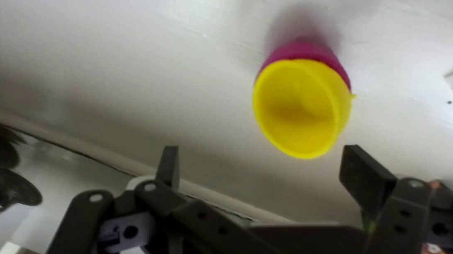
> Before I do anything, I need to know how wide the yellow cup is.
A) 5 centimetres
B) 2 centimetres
A
